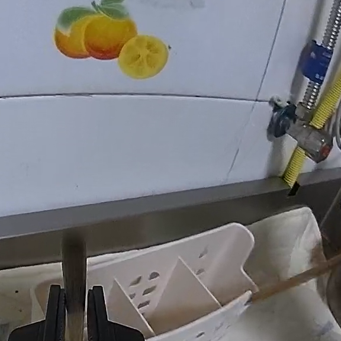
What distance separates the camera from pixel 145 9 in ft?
0.863

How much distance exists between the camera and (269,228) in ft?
1.634

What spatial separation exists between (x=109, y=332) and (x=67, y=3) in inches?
8.46

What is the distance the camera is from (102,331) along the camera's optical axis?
0.303 ft

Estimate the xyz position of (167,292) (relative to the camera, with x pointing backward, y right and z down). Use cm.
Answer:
(-30.6, 0.0, 10.5)

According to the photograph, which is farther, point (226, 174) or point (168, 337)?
point (226, 174)

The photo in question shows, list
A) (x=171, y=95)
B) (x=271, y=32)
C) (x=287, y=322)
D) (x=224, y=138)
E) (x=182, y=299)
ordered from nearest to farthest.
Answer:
(x=182, y=299) → (x=171, y=95) → (x=271, y=32) → (x=224, y=138) → (x=287, y=322)

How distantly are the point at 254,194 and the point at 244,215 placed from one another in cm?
3.0

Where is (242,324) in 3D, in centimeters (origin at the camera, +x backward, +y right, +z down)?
(-40.9, 9.5, 17.9)

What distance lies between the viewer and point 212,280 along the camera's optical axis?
1.134 ft

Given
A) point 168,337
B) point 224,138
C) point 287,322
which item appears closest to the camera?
point 168,337

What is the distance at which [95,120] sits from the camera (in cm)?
29.2

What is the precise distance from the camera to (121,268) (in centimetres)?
25.1

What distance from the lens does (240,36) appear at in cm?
33.1

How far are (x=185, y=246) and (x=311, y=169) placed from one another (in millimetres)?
356

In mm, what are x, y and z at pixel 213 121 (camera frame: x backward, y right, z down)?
(-373, 45, -50)

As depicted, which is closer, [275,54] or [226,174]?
[275,54]

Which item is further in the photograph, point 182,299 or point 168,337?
point 182,299

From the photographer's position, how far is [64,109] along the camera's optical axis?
271 millimetres

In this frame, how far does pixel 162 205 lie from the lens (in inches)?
14.68

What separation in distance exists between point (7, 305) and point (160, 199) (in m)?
0.185

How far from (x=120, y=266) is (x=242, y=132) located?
229mm

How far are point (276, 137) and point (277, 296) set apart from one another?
0.210m
